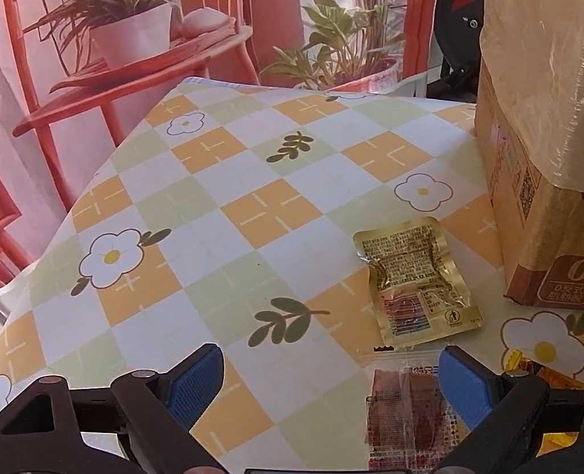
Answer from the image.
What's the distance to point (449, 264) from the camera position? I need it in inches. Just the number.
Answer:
10
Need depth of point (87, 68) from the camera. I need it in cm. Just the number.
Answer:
61
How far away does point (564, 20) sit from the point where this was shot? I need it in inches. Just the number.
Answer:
5
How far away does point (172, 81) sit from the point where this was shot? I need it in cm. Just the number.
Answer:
70
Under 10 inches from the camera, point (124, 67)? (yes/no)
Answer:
No
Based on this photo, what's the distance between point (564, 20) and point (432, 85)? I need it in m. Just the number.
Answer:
1.26
